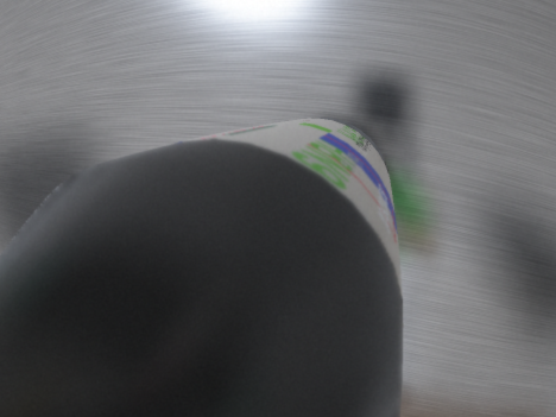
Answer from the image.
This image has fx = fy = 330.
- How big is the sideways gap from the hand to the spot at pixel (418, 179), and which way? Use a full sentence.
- To be in line with the spot at pixel (418, 179), the fingertips should slide 72 mm right.
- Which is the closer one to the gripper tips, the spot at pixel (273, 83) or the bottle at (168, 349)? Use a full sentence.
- Between the spot at pixel (273, 83) and the bottle at (168, 349), the closer to the fingers is the spot at pixel (273, 83).
